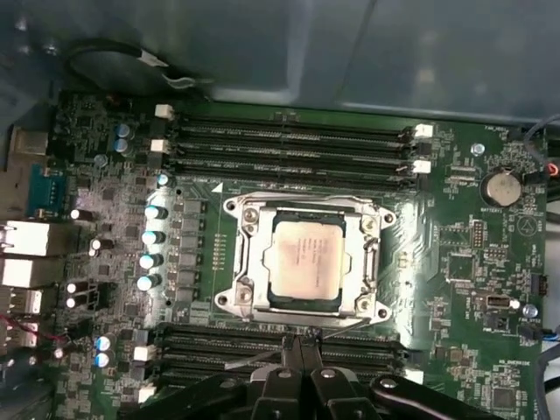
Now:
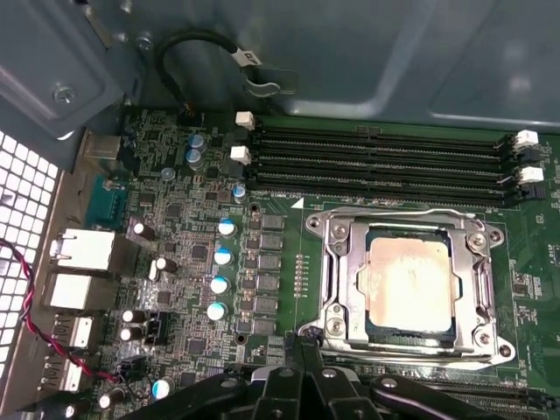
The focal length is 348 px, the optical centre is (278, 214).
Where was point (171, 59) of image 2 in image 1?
[83, 60]
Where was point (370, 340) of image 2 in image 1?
[271, 306]
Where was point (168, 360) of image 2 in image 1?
[110, 320]
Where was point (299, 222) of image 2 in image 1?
[218, 205]
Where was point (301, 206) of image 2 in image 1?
[220, 191]
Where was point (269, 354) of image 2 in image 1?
[192, 315]
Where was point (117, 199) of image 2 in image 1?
[55, 186]
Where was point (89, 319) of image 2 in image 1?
[39, 292]
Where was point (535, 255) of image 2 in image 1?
[421, 234]
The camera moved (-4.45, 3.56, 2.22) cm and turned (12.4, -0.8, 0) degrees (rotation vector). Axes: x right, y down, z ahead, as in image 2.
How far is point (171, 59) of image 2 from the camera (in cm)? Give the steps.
Match in image 1: (83, 60)
Lens distortion: small
With the camera's turn undone = (83, 60) rotated by (-12.4, 0.8, 0) degrees = (102, 144)
Disparity in y = 144 - 59 = 85 px
Pixels from centre = 144 - 214 = -70 px
Depth = (focal length * move down - pixels from centre * move ahead) / disparity = (348 * 3.56 - (-70) * 2.22) / 85 = (1238.88 - (-155.4)) / 85 = 1394.28 / 85 = 16.4 cm
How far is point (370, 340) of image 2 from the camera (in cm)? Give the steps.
Match in image 1: (271, 306)
Lens distortion: small
With the camera's turn undone = (271, 306) rotated by (-12.4, 0.8, 0) degrees = (275, 393)
Disparity in x = 275 - 370 = -95 px
Pixels from centre = 275 - 278 = -3 px
Depth = (focal length * move right - pixels from centre * move ahead) / disparity = (348 * (-4.45) - (-3) * 2.22) / (-95) = (-1548.6 - (-6.66)) / (-95) = -1541.94 / (-95) = 16.2 cm
